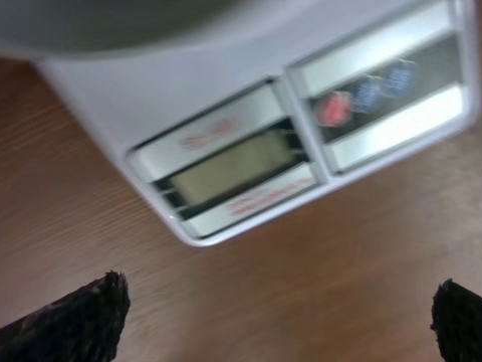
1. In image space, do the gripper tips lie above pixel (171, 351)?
Yes
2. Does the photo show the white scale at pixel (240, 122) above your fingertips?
Yes
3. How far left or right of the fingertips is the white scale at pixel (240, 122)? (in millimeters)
Left by 18 millimeters
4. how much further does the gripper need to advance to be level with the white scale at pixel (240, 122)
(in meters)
Approx. 0.058 meters
